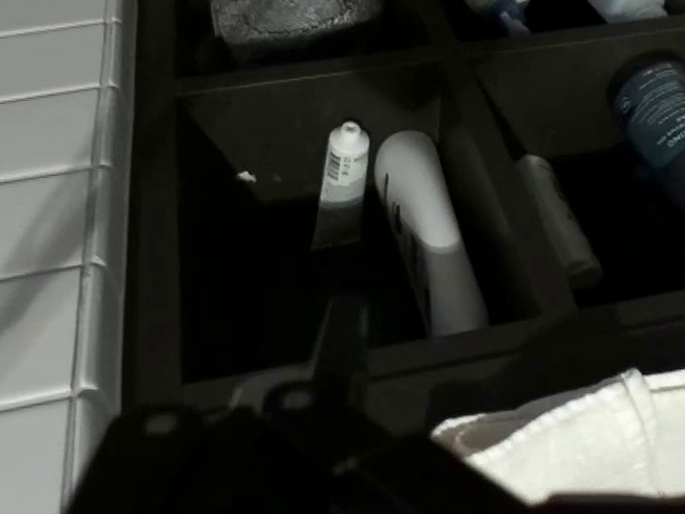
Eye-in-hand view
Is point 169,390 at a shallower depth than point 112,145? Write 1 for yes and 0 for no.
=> 1
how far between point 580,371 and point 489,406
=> 50 millimeters.
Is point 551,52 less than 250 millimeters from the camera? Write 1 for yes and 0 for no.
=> 0
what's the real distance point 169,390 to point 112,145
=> 164 millimeters.
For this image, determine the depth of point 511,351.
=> 375 millimeters.
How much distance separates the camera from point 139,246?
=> 442 millimeters.
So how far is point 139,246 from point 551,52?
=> 324 millimeters.
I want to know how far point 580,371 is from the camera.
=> 364 millimeters.
